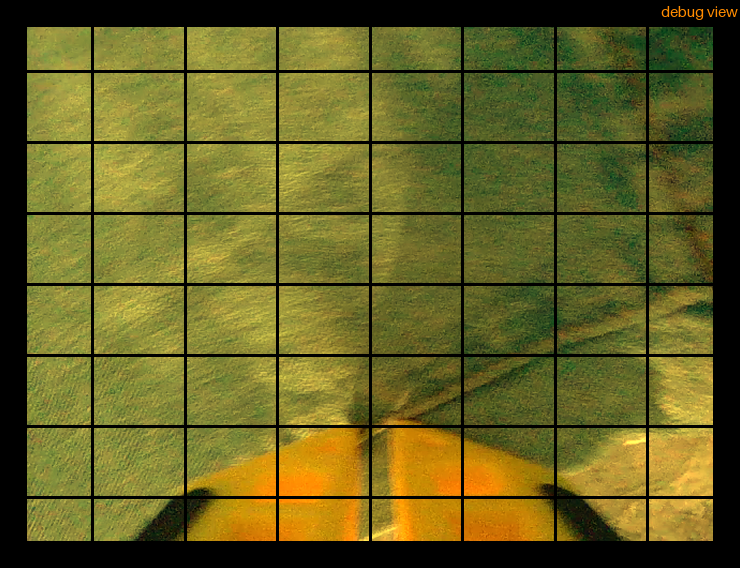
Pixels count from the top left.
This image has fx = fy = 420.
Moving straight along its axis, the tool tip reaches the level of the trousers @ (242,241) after 0.018 metres.
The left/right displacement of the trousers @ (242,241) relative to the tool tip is 0.029 metres left.
